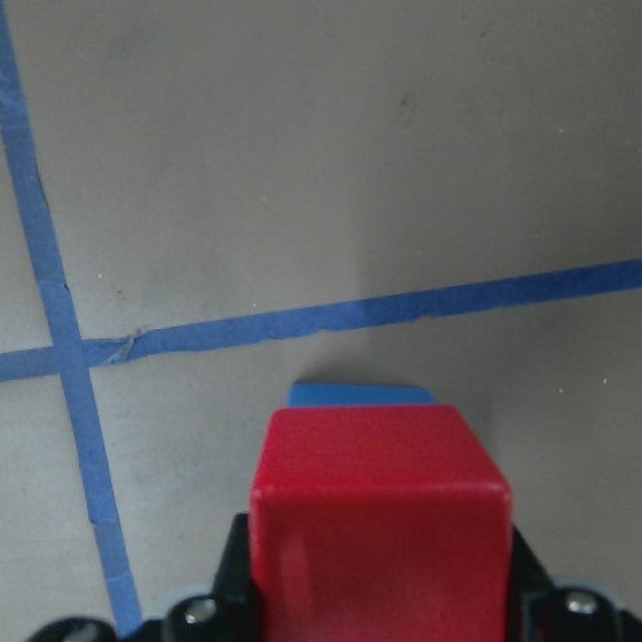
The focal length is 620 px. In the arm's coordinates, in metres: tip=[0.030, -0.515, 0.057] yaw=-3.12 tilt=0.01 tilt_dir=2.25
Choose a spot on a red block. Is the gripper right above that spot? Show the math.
Red block: pixel (381, 504)
Where the gripper would land: (369, 544)
Error right in the picture ≈ 0.000 m
Error up in the picture ≈ 0.029 m
Picture right, in the arm's axes = (cos(yaw), sin(yaw)) = (cos(-3.12), sin(-3.12)) = (-1.000, -0.022)
Picture up, in the arm's axes = (-sin(yaw), cos(yaw)) = (0.022, -1.000)
Move = error right * picture right + error up * picture up = 0.000 * (-1.000, -0.022) + 0.029 * (0.022, -1.000) = (0.001, -0.029) m
Goal = tip + move = (0.030, -0.515) + (0.001, -0.029) = (0.031, -0.544) m
Length of the move = sqrt(0.001^2 + (-0.029)^2) = 0.029 m
Lined up (within 0.02 m)? 0.029 >= 0.02, so no
